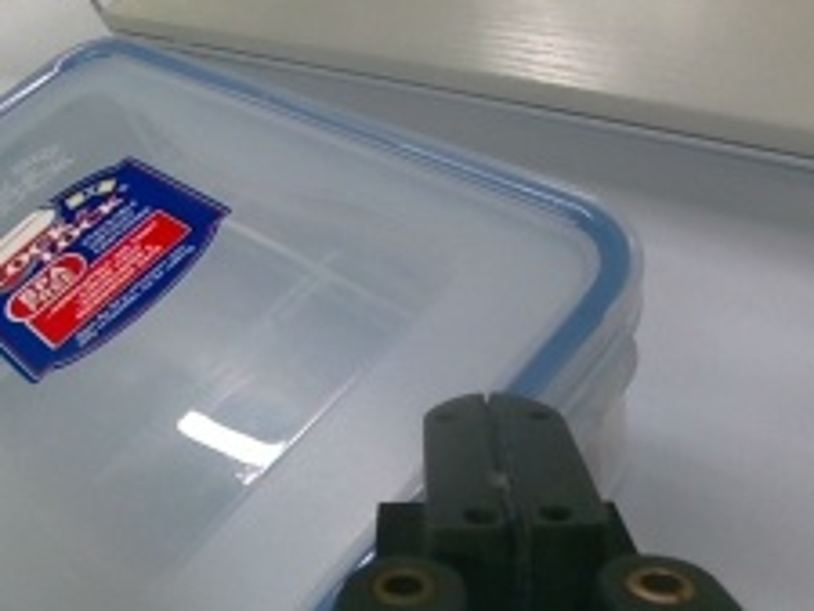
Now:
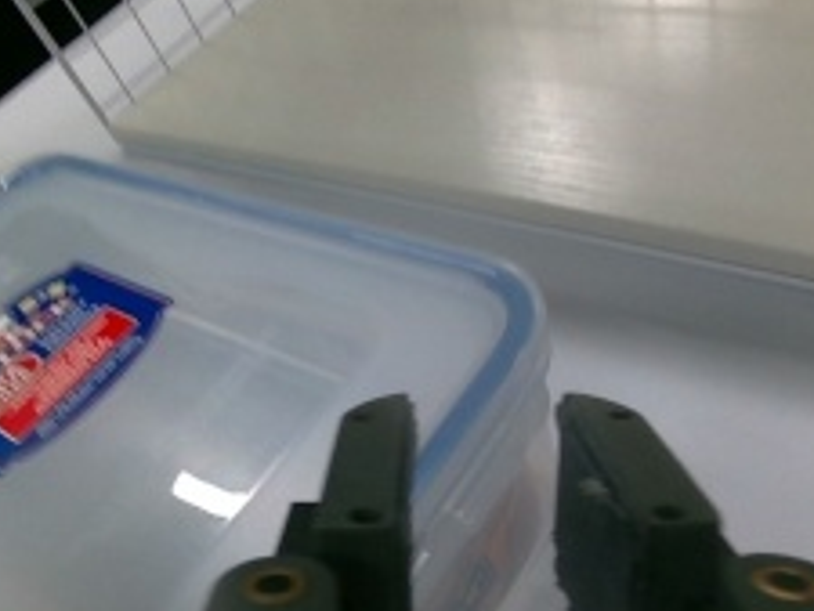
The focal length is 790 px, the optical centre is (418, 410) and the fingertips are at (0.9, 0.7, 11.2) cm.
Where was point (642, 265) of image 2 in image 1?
[629, 143]
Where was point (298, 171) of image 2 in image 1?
[294, 57]
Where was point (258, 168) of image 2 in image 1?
[254, 53]
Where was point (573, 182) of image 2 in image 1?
[565, 62]
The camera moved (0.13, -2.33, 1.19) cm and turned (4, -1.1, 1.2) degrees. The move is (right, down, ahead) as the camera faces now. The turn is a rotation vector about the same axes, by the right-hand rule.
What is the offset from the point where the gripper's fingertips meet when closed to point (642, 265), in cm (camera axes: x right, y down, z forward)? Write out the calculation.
Match in image 1: (629, 143)
Lens distortion: small
Without the rotation = (629, 143) rotated by (-4, 1.1, -1.2) degrees = (636, 198)
Disparity in y = 198 - 265 = -67 px
Pixels from centre = 198 - 410 = -212 px
Depth = (focal length * move down - pixels from centre * move ahead) / disparity = (790 * (-2.33) - (-212) * 1.19) / (-67) = (-1840.7 - (-252.28)) / (-67) = -1588.42 / (-67) = 23.7 cm
Right of the camera = (x - centre x) * depth / focal length = (642 - 418) * 23.7 / 790 = 6.7 cm
Down from the camera = (y - centre y) * depth / focal length = (265 - 410) * 23.7 / 790 = -4.3 cm
From the fingertips = (right, down, depth) - fingertips = (6.7, -4.3, 23.7) - (0.9, 0.7, 11.2) = (5.8, -5.0, 12.5) cm
Between the fingers? no
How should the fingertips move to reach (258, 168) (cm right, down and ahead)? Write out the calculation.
Match in image 1: (254, 53)
Lens distortion: small
Without the rotation = (254, 53) rotated by (-4, 1.1, -1.2) degrees = (268, 122)
Disparity in y = 122 - 168 = -46 px
Pixels from centre = 122 - 410 = -288 px
Depth = (focal length * move down - pixels from centre * move ahead) / disparity = (790 * (-2.33) - (-288) * 1.19) / (-46) = (-1840.7 - (-342.72)) / (-46) = -1497.98 / (-46) = 32.6 cm
Right of the camera = (x - centre x) * depth / focal length = (258 - 418) * 32.6 / 790 = -6.6 cm
Down from the camera = (y - centre y) * depth / focal length = (168 - 410) * 32.6 / 790 = -10.0 cm
From the fingertips = (right, down, depth) - fingertips = (-6.6, -10.0, 32.6) - (0.9, 0.7, 11.2) = (-7.5, -10.7, 21.4) cm
Between the fingers? no
